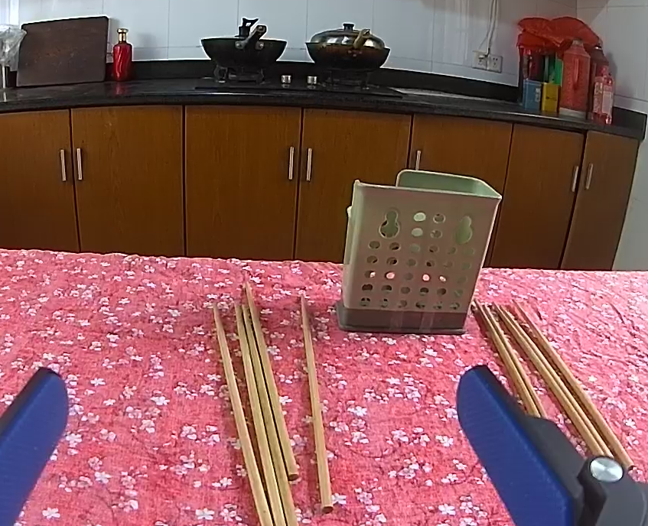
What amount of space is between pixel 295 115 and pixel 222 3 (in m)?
0.781

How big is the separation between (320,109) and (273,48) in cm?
32.0

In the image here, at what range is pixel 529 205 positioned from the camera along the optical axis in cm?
178.7

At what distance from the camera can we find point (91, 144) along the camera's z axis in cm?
138.1

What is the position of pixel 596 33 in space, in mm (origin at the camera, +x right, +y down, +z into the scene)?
(1474, -1162, 1952)

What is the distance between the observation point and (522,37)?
1.995 meters

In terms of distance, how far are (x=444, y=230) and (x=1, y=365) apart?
40.8 centimetres

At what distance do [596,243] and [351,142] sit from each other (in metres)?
1.293

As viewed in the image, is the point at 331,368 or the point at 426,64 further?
the point at 426,64

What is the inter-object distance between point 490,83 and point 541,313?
6.448 ft

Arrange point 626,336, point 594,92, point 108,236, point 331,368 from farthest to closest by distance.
point 594,92 > point 108,236 > point 626,336 > point 331,368

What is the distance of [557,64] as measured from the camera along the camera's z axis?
1925 millimetres

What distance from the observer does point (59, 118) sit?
4.333 feet

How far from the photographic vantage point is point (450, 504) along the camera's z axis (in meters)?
0.266

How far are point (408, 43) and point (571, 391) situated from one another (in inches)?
78.14

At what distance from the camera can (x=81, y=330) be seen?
0.396m

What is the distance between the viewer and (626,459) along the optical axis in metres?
0.295

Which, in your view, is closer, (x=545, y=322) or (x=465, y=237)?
(x=465, y=237)

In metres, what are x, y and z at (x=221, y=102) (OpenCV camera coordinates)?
(-0.321, -0.514, 1.420)

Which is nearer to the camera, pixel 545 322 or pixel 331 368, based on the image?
pixel 331 368

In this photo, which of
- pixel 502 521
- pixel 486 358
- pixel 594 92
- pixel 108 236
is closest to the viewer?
pixel 502 521

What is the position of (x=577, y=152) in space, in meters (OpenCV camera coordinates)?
(1.075, -0.443, 1.731)

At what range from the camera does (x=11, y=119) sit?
1280 mm
